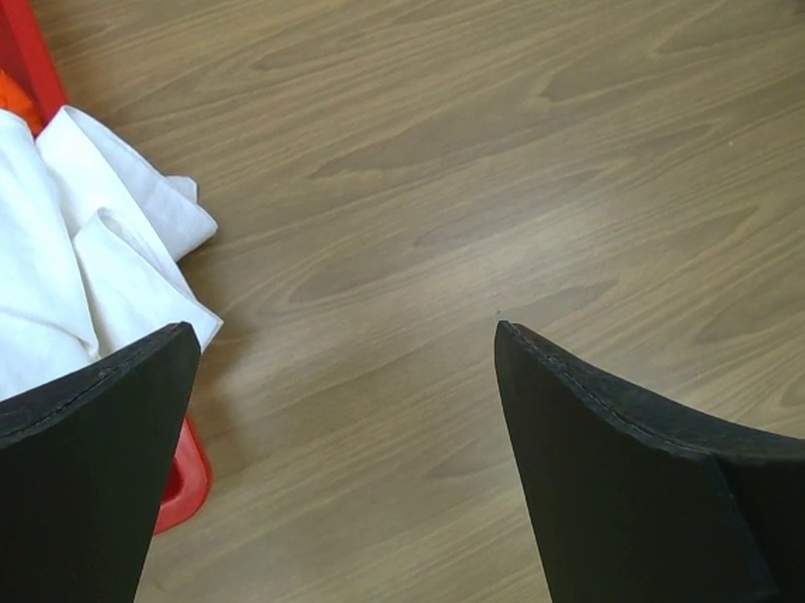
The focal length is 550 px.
Identify whether the white t-shirt at (11, 252) is left or right of the gripper in the image.
left
The white t-shirt at (11, 252): how far in front of the fingers, along the direction the hand points? Use centimeters. Leave out the unit.
8.9
